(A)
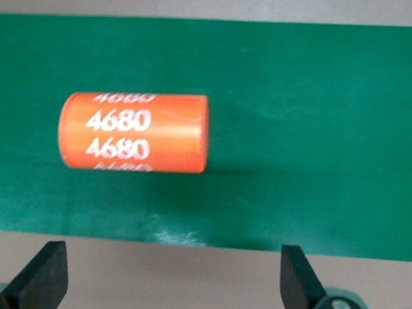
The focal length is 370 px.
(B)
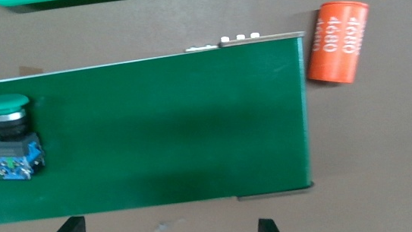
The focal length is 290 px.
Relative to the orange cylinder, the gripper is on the left.
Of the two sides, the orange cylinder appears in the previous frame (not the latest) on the left.
